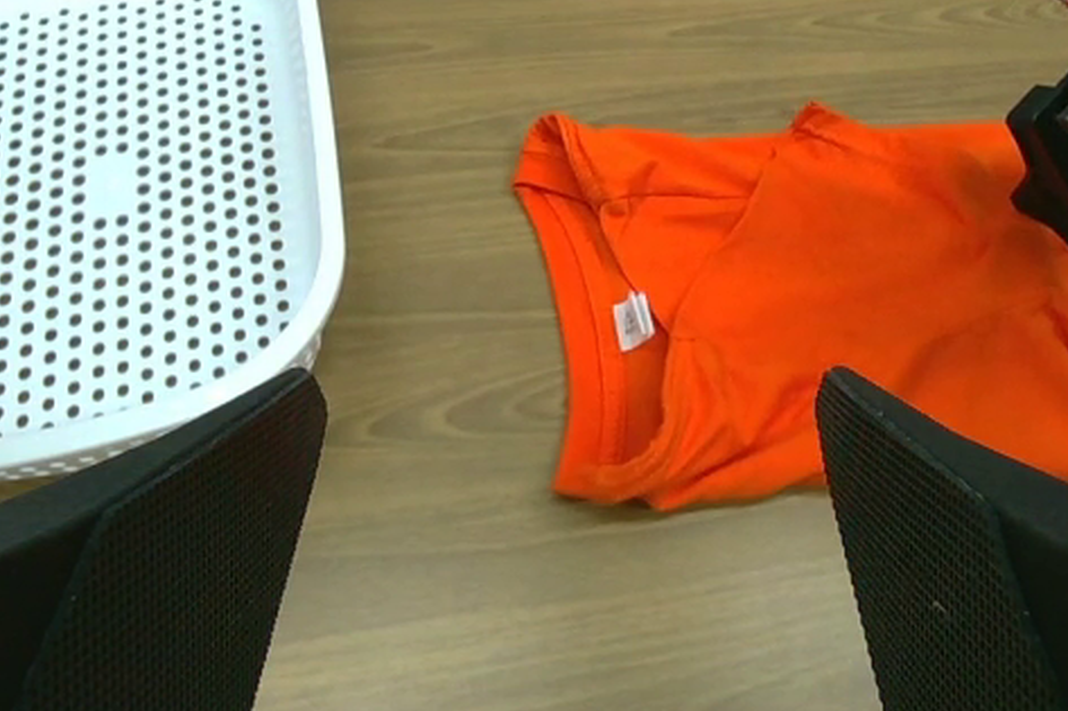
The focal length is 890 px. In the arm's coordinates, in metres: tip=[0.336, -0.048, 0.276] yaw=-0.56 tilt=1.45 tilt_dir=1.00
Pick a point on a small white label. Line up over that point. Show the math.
Small white label: at (635, 323)
Going straight down, the gripper lands at: (531, 648)
Gap right in the picture ≈ 0.047 m
Gap up in the picture ≈ 0.150 m
Picture right, in the arm's axes = (cos(yaw), sin(yaw)) = (cos(-0.56), sin(-0.56)) = (0.847, -0.531)
Picture up, in the arm's axes = (-sin(yaw), cos(yaw)) = (0.531, 0.847)
Move = gap right × picture right + gap up × picture up = 0.047 × (0.847, -0.531) + 0.150 × (0.531, 0.847) = (0.119, 0.102) m
Goal = tip + move = (0.336, -0.048) + (0.119, 0.102) = (0.455, 0.054) m
Distance to move = √(0.119² + 0.102²) = 0.157 m
Lined up before the move (within 0.02 m)? 0.157 ≥ 0.02, so no
